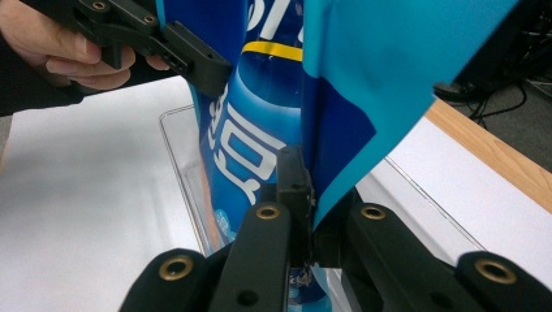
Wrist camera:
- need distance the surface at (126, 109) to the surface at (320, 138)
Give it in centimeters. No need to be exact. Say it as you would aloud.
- thirty-nine centimetres
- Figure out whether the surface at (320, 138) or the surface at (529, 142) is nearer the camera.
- the surface at (320, 138)
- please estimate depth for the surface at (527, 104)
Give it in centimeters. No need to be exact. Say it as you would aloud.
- one hundred forty-one centimetres
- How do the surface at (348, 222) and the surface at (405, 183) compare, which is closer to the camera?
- the surface at (348, 222)
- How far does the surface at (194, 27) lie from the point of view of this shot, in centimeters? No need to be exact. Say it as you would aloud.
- fifteen centimetres
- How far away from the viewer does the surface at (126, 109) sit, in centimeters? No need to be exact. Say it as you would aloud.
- thirty-nine centimetres
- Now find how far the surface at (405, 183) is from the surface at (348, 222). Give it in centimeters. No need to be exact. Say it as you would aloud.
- twenty-six centimetres
